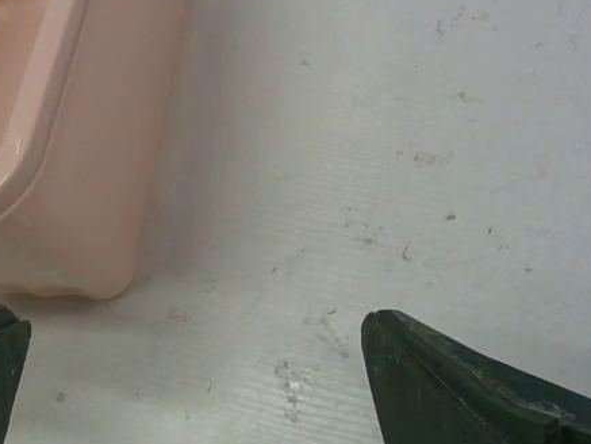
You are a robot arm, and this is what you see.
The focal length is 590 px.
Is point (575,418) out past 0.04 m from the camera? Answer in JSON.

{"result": true}

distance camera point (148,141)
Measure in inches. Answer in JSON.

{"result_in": 12.7}

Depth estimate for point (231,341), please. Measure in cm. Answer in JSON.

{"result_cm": 29.0}

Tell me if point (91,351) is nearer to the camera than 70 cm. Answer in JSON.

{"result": true}

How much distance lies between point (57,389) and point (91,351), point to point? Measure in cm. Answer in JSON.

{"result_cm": 2.6}

